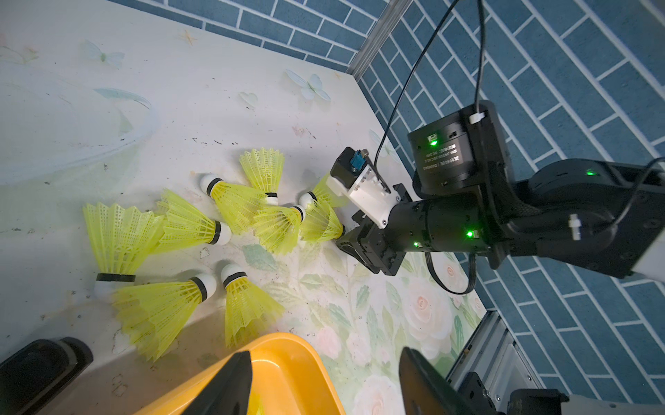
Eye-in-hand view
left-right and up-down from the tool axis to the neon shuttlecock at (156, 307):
Left by 13.4 cm and down by 5.2 cm.
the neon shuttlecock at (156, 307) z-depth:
18.5 cm.
